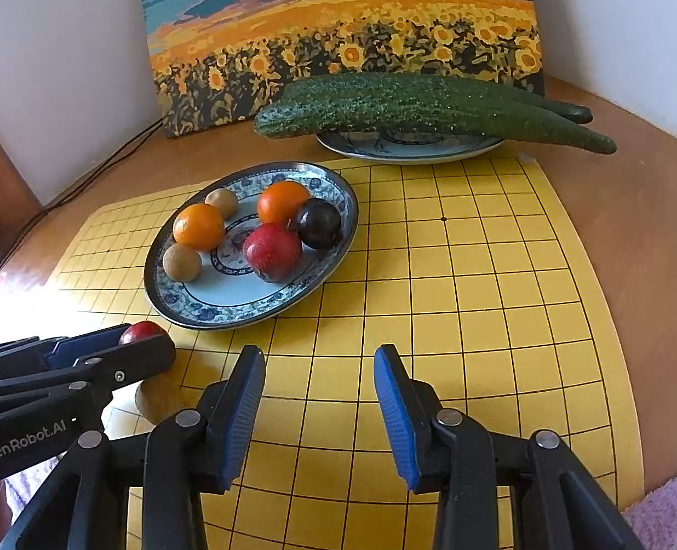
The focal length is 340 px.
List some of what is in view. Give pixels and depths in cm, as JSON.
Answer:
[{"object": "red apple", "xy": [140, 331], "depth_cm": 15.4}, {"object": "yellow gridded board", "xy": [458, 283], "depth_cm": 17.3}, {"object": "sunflower painting", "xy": [343, 9], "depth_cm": 28.8}, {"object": "plate", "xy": [233, 310], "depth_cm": 18.1}]

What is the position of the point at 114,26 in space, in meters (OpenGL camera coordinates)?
(-0.345, 0.388, -0.329)

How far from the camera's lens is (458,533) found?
0.148ft

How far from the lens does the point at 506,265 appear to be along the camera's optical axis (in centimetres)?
17.3

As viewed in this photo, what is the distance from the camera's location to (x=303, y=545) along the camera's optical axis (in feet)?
0.343

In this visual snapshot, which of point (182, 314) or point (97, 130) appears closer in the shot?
point (182, 314)

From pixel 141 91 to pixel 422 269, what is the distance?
52.8 centimetres

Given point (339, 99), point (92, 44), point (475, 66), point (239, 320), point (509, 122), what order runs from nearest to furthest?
1. point (239, 320)
2. point (509, 122)
3. point (339, 99)
4. point (475, 66)
5. point (92, 44)

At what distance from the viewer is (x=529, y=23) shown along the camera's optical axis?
24.8 centimetres

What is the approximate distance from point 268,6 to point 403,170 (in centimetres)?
27.3

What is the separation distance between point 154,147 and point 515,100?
460 mm

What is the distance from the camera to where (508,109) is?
188 millimetres

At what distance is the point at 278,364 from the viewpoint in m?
0.163

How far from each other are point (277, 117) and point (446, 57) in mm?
204

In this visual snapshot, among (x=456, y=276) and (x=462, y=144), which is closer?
(x=456, y=276)

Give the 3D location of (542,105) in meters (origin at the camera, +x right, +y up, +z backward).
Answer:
(0.150, 0.121, -0.189)

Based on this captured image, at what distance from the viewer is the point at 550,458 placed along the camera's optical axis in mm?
61

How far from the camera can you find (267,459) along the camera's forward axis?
0.132m
